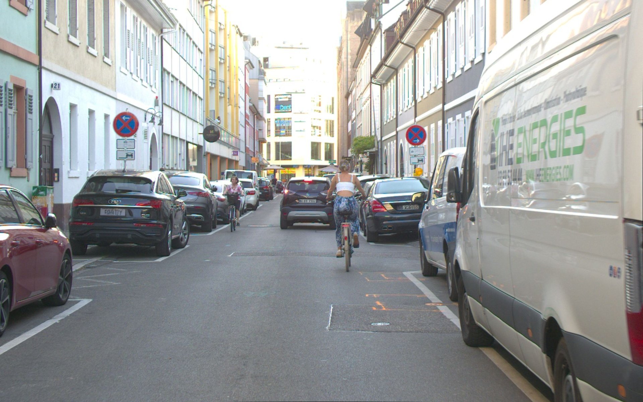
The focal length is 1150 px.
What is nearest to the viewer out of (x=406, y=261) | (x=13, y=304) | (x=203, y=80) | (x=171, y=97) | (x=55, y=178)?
(x=13, y=304)

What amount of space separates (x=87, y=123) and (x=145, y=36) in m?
11.7

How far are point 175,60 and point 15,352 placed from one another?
40931 millimetres

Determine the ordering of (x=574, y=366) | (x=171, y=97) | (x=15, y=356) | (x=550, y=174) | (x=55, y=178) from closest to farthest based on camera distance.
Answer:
(x=574, y=366) < (x=550, y=174) < (x=15, y=356) < (x=55, y=178) < (x=171, y=97)

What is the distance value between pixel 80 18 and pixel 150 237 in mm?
12049

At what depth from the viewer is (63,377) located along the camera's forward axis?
8.85m

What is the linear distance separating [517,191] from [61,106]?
75.4 ft

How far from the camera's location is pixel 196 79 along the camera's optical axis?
2341 inches

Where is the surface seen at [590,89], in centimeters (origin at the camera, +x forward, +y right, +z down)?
(534, 127, -50)

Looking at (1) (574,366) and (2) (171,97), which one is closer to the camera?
(1) (574,366)

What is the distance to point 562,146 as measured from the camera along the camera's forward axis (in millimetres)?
5911

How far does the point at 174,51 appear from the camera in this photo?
164 ft

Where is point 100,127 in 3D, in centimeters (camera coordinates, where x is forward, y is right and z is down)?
(3392, -646, -204)

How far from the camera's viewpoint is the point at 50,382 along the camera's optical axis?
8563 mm

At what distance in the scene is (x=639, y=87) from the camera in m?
4.48

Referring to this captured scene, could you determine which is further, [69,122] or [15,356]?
[69,122]

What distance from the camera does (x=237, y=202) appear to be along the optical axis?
3265cm

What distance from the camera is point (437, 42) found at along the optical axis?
50.5m

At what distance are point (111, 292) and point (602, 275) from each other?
10.9m

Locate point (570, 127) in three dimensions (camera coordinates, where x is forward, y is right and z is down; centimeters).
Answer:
(572, 125, -35)

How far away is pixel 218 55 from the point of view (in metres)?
75.5

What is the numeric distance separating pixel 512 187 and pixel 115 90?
28960 mm

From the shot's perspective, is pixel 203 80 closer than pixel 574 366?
No
